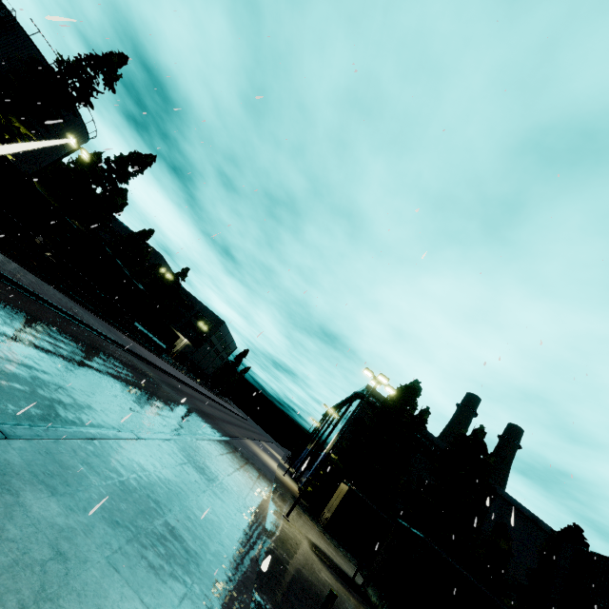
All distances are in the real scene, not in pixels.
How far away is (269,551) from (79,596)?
29.1 ft

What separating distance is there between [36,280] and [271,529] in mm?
21484

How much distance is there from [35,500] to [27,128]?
3527 centimetres

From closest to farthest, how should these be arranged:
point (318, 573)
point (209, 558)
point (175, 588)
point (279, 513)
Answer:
point (175, 588) → point (209, 558) → point (318, 573) → point (279, 513)

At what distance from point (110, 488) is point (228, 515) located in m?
5.21

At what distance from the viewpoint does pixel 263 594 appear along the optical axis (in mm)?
7629

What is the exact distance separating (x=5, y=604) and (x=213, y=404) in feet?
169

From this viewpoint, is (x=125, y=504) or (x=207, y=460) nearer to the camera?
(x=125, y=504)

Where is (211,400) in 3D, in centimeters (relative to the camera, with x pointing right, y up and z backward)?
(-1717, -1770, -5634)

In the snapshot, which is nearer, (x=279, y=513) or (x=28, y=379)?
(x=28, y=379)

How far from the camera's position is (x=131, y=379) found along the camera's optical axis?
18203mm

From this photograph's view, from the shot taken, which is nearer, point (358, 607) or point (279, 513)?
point (358, 607)

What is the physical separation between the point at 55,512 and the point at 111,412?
7078 millimetres

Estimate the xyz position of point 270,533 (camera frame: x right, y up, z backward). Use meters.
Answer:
(-1.42, -9.59, -12.77)

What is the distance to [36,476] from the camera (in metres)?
4.76

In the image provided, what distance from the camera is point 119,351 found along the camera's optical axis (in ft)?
77.2

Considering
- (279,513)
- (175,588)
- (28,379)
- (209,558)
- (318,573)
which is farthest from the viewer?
(279,513)

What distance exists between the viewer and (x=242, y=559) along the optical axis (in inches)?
308

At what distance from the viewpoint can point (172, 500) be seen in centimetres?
767

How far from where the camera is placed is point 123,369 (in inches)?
736

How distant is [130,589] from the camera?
14.0 feet

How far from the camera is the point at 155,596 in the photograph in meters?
4.52

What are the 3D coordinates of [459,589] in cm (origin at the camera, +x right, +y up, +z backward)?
(449, -828, -885)
